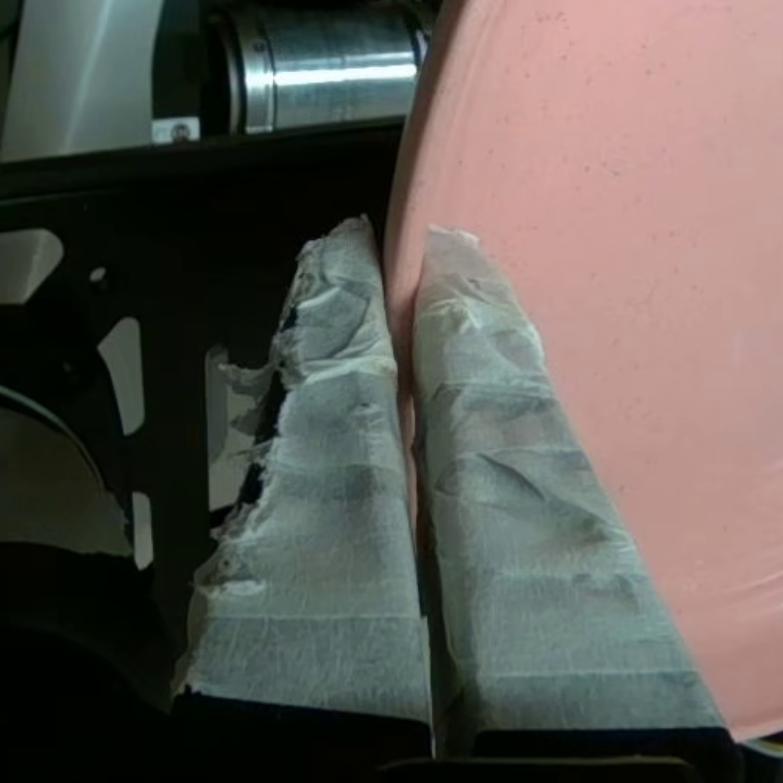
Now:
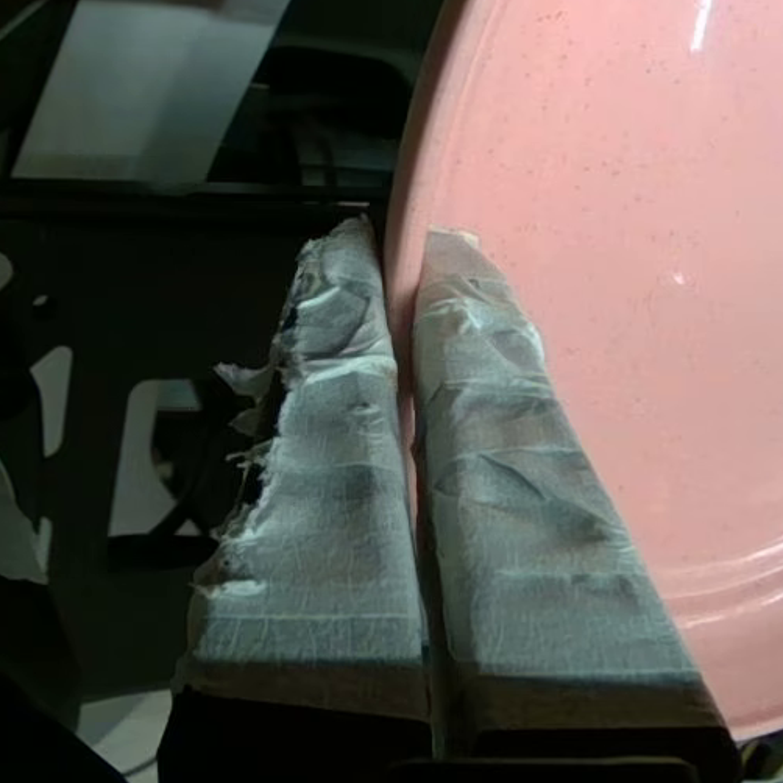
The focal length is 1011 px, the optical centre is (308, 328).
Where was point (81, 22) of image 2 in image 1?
out of view
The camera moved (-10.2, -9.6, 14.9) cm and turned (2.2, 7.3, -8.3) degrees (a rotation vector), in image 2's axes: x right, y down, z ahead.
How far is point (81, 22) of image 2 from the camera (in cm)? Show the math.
Same point in image 1: out of view, so can't triangulate
Depth ≈ 42.4 cm
